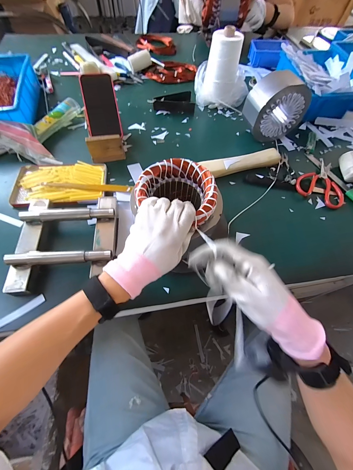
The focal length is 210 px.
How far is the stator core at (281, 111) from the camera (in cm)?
56.2
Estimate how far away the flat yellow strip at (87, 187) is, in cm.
49.1
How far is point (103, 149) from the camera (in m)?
0.503
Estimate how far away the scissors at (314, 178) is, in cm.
53.2
